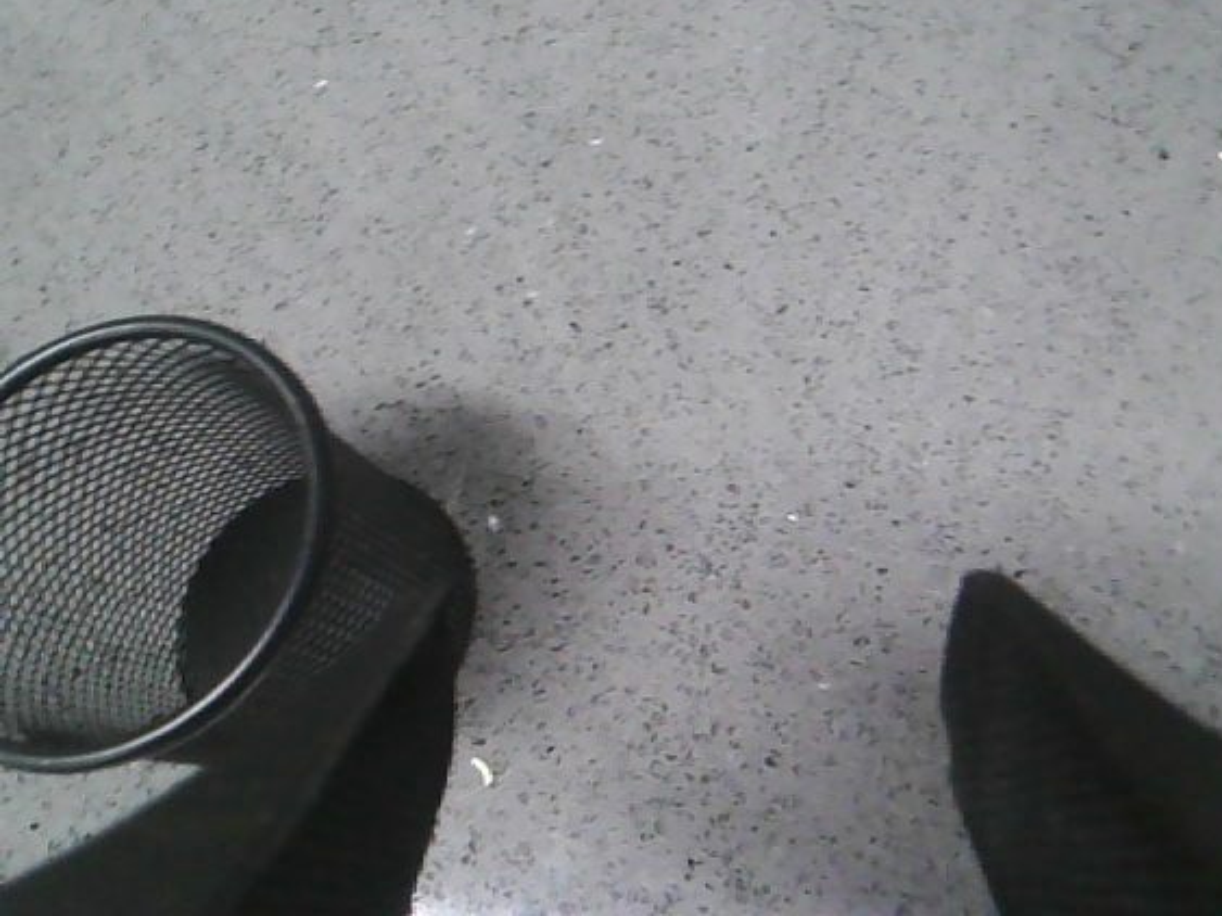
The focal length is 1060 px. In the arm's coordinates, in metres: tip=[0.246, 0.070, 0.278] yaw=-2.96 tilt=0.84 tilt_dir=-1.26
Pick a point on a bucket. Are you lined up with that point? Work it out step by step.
Bucket: at (129, 463)
Where the gripper would land if lowered vertically: (808, 801)
Gap right in the image ≈ -0.153 m
Gap up in the image ≈ 0.078 m
Image right, in the arm's axes = (cos(yaw), sin(yaw)) = (cos(-2.96), sin(-2.96)) = (-0.984, -0.181)
Image up, in the arm's axes = (-sin(yaw), cos(yaw)) = (0.181, -0.984)
Move = gap right × image right + gap up × image up = -0.153 × (-0.984, -0.181) + 0.078 × (0.181, -0.984) = (0.165, -0.049) m
Target = tip + move = (0.246, 0.070) + (0.165, -0.049) = (0.411, 0.021) m
Distance to move = √(0.165² + (-0.049)²) = 0.172 m
Lined up (within 0.02 m)? 0.172 ≥ 0.02, so no
